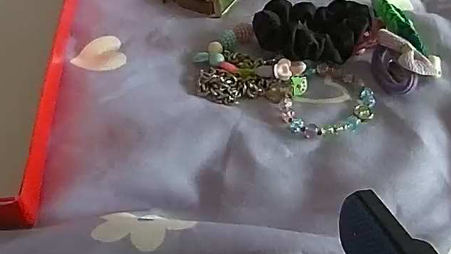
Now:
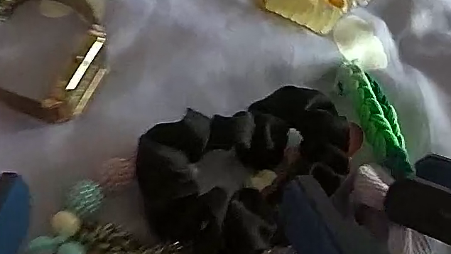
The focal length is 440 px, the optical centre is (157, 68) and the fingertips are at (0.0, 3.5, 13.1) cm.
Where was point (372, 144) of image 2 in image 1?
[391, 27]
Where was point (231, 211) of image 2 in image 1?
[300, 31]
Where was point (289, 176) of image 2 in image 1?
[337, 35]
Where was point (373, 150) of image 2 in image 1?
[391, 28]
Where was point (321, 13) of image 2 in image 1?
out of view
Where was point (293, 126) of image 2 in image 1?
[339, 14]
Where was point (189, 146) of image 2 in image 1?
[279, 11]
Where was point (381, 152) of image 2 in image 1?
[397, 30]
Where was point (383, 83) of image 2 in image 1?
[408, 15]
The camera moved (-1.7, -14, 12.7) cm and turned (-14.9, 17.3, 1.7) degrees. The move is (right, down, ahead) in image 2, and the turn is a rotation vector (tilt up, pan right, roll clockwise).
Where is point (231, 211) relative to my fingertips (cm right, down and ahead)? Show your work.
Match in image 1: (300, 31)
Lens distortion: small
With the camera's turn undone = (300, 31) rotated by (14.9, -17.3, -1.7) degrees = (163, -88)
Parallax in y = -88 - 211 = -299 px
Pixels from centre = -88 - 68 = -156 px
Depth = (focal length · move down - pixels from centre · move ahead) / parallax = (440 · (-14) - (-156) · 12.7) / (-299) = (-6160 - (-1981.2)) / (-299) = -4178.8 / (-299) = 14.0 cm
Right of the camera ≈ 2.5 cm
Down from the camera ≈ 4.8 cm
Offset = (right, down, depth) - fingertips = (2.5, 4.8, 14.0) - (0.0, 3.5, 13.1) = (2.5, 1.3, 0.9) cm
Between the fingers? maybe
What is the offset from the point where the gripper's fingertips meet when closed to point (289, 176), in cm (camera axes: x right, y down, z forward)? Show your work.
Match in image 1: (337, 35)
Lens distortion: significant, but it mostly cancels in the depth
With the camera's turn undone = (337, 35) rotated by (14.9, -17.3, -1.7) degrees = (197, -82)
Parallax in y = -82 - 176 = -258 px
Pixels from centre = -82 - 68 = -150 px
Depth = (focal length · move down - pixels from centre · move ahead) / parallax = (440 · (-14) - (-150) · 12.7) / (-258) = (-6160 - (-1905)) / (-258) = -4255 / (-258) = 16.5 cm
Right of the camera ≈ 5.2 cm
Down from the camera ≈ 4.3 cm
Offset = (right, down, depth) - fingertips = (5.2, 4.3, 16.5) - (0.0, 3.5, 13.1) = (5.2, 0.8, 3.4) cm
Between the fingers? no
